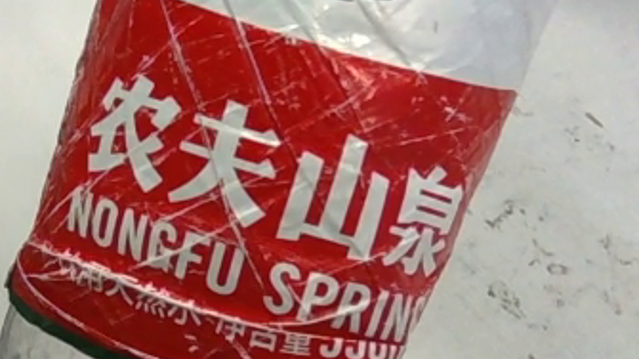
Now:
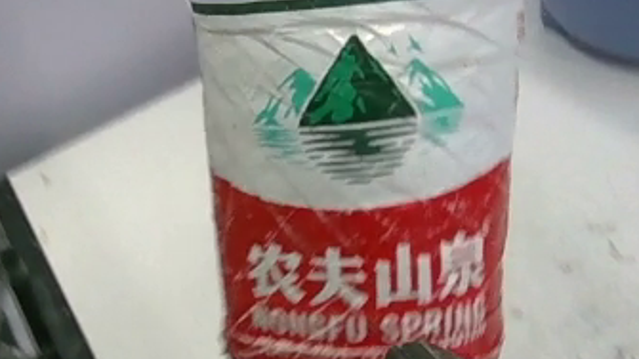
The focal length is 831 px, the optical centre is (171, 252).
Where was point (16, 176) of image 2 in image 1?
out of view
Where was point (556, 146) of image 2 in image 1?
out of view
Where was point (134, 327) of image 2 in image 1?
out of view
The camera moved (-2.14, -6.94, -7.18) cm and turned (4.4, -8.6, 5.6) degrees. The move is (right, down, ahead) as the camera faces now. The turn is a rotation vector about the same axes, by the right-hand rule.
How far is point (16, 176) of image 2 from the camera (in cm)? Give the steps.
Match in image 1: out of view, so can't triangulate
Estimated depth: about 72.8 cm
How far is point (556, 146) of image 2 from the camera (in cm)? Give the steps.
Match in image 1: out of view, so can't triangulate
Estimated depth: about 58.2 cm
